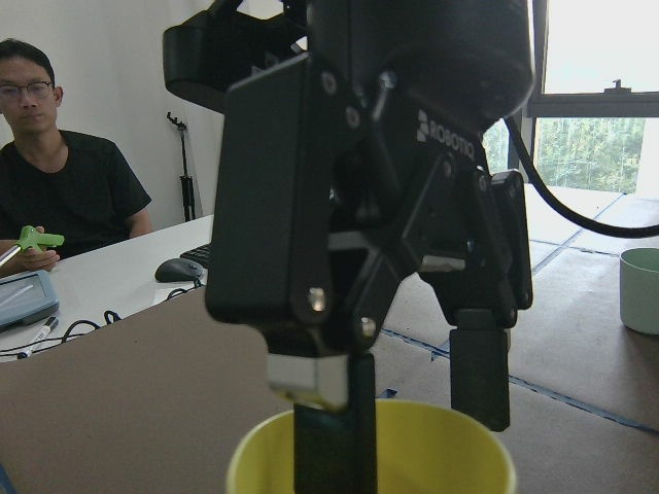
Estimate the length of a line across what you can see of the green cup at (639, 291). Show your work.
Actual span ~ 9.9 cm
Endpoints: (639, 248), (639, 330)
Apparent span = 330 - 248 = 82 px
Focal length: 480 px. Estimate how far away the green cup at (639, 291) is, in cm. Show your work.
Distance from the camera = focal length * actual span / apparent span = 480 * 9.9 / 82 = 58.0 cm
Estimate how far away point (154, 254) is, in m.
1.209
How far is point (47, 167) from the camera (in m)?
1.411
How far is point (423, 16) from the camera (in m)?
0.146
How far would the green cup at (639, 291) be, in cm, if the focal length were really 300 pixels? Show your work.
Distance from the camera = focal length * actual span / apparent span = 300 * 9.9 / 82 = 36.2 cm
